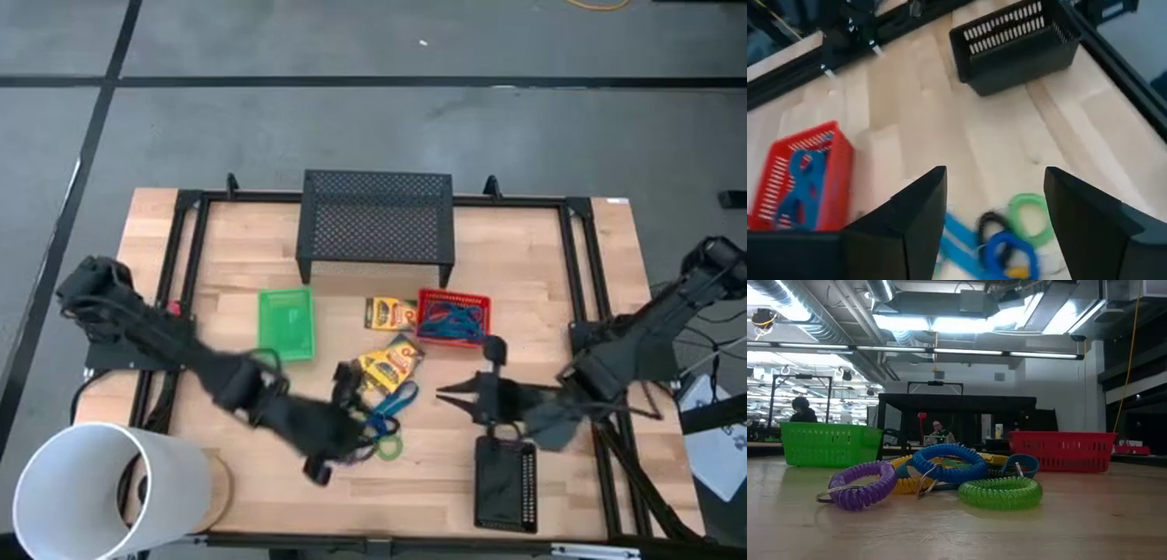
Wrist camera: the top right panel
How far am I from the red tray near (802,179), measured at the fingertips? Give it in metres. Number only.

0.357

